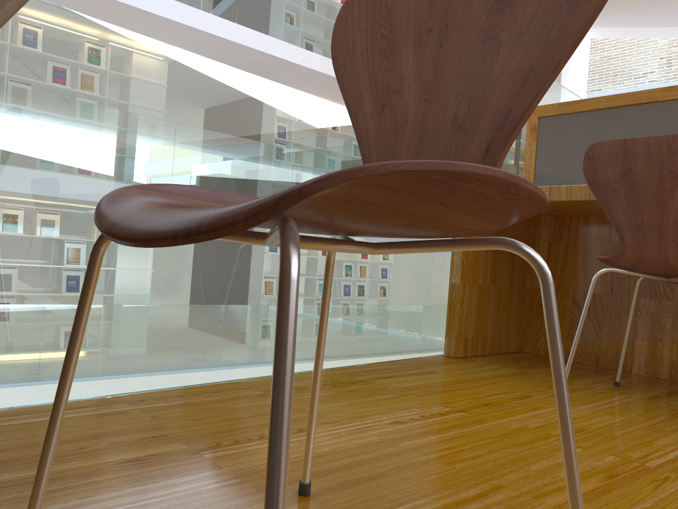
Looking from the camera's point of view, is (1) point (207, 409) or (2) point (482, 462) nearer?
(2) point (482, 462)

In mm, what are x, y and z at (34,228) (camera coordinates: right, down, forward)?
(-575, -49, 1108)

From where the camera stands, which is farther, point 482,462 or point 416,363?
point 416,363

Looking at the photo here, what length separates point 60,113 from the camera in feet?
3.71

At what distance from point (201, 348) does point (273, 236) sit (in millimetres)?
1046

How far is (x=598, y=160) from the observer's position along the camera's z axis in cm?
154

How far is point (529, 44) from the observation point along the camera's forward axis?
57 centimetres

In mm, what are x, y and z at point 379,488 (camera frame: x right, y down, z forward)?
(58, 341, 857)

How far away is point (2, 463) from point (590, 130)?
2.20 m

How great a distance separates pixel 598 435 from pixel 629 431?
10cm

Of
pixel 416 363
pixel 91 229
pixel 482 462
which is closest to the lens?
pixel 482 462

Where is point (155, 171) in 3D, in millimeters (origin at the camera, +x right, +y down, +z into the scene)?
(-400, -181, 1282)

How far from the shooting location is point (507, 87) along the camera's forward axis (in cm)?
58

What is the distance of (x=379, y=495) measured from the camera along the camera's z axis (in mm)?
833

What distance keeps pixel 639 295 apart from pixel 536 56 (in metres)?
1.78

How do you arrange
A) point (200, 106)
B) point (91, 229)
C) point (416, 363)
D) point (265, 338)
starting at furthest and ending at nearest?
1. point (416, 363)
2. point (265, 338)
3. point (200, 106)
4. point (91, 229)

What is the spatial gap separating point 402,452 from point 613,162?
0.96 metres

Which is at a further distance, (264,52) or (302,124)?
(264,52)

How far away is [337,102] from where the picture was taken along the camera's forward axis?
9303 millimetres

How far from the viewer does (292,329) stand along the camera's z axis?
33 centimetres

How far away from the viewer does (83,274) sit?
1179 mm

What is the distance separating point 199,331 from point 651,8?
29.6 ft

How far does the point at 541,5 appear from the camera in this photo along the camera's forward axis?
1.86 ft
